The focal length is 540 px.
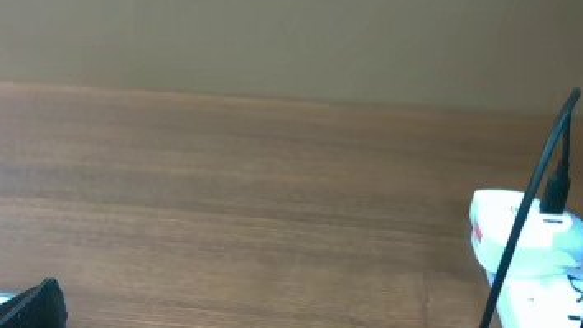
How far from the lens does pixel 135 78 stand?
2.120 ft

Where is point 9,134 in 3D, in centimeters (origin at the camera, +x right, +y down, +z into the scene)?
(-27.8, -3.0, 54.2)

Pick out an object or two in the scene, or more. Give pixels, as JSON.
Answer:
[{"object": "white socket", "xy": [527, 241]}]

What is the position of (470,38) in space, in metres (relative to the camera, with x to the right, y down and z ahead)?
(0.204, -0.142, 0.587)

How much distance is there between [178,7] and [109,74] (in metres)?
0.125

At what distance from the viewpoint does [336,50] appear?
0.607m

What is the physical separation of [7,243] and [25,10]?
33.2 centimetres

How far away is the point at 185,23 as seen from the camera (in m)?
0.607

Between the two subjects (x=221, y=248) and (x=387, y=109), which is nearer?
(x=221, y=248)

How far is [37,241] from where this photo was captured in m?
0.403

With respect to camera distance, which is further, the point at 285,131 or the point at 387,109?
the point at 387,109

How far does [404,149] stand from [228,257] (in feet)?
0.763

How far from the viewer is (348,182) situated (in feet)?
1.579

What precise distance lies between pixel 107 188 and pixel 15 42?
0.956ft

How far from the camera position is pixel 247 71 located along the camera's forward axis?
63.0 centimetres

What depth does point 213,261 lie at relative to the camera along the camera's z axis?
389 millimetres

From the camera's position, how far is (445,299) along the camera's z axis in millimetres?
359

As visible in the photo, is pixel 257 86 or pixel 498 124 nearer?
pixel 498 124
